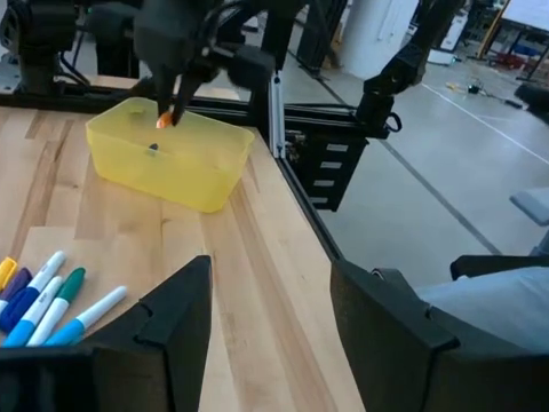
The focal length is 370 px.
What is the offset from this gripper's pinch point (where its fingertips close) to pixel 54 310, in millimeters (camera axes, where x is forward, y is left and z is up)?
(169, 176, -63)

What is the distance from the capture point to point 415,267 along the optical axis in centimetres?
199.9

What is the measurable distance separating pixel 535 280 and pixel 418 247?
169.2cm

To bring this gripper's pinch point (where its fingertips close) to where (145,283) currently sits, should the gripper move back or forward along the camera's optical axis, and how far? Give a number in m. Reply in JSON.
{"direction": "forward", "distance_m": 0.228}

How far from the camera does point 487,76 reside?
213.01 inches

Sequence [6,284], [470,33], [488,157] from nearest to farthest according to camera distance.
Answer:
[6,284] < [488,157] < [470,33]

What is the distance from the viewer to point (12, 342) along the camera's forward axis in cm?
25.0

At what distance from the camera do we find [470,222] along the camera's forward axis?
253.3 centimetres

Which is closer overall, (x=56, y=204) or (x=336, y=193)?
(x=56, y=204)

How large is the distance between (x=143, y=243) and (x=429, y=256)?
2.002 m

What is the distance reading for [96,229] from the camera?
37.8 cm

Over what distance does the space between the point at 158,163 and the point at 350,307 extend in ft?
1.221

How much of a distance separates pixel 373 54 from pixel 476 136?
137.4cm

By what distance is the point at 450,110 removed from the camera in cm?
462.8

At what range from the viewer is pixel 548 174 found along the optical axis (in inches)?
141.83

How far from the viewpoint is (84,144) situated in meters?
0.503

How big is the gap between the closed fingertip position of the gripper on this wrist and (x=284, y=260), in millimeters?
306

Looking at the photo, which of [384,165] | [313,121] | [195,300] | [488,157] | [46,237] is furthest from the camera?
[488,157]

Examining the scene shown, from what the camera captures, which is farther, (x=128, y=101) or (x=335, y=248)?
(x=128, y=101)

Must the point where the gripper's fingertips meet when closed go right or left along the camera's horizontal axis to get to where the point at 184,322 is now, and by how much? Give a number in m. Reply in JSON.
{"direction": "left", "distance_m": 0.018}

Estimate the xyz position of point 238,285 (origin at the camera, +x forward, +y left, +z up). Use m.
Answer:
(0.366, 0.037, -0.079)

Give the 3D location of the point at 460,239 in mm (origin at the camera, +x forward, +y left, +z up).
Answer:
(2332, -1115, -205)

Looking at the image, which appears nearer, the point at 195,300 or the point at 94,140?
the point at 195,300

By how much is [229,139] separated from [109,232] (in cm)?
22.0

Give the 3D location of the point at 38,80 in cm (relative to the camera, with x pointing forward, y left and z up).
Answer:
(53.3, 36.1, 19.2)

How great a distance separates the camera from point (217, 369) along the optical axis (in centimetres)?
28.9

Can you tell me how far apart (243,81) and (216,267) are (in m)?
0.188
